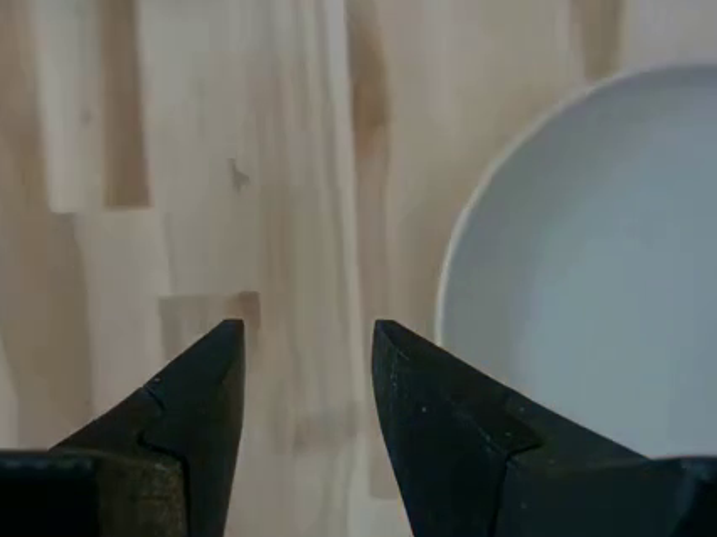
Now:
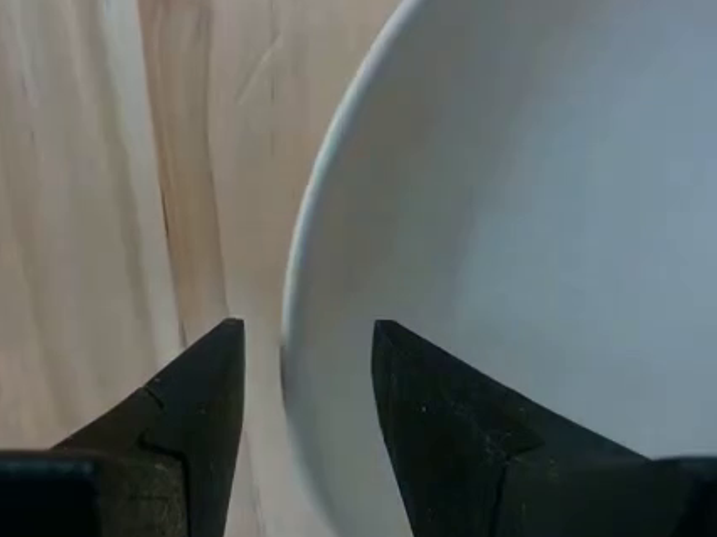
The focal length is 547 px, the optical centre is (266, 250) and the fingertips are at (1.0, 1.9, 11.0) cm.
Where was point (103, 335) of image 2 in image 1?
[322, 334]
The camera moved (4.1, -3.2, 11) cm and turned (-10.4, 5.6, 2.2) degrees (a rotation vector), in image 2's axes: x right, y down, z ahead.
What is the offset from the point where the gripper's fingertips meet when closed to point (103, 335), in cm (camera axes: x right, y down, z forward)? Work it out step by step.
In image 1: (322, 334)
Lens distortion: small
Without the rotation = (322, 334) rotated by (10.4, -5.6, -2.2) degrees = (269, 233)
Disparity in x = 269 - 103 = 166 px
Pixels from centre = 269 - 266 = 3 px
Depth = (focal length * move right - pixels from centre * move ahead) / disparity = (547 * 4.1 - 3 * 11) / 166 = (2242.7 - 33) / 166 = 2209.7 / 166 = 13.3 cm
Right of the camera = (x - centre x) * depth / focal length = (103 - 266) * 13.3 / 547 = -4.0 cm
Down from the camera = (y - centre y) * depth / focal length = (335 - 250) * 13.3 / 547 = 2.1 cm
Offset = (right, down, depth) - fingertips = (-4.0, 2.1, 13.3) - (1.0, 1.9, 11.0) = (-5.0, 0.2, 2.3) cm
Would the fingertips close on that exact spot? no
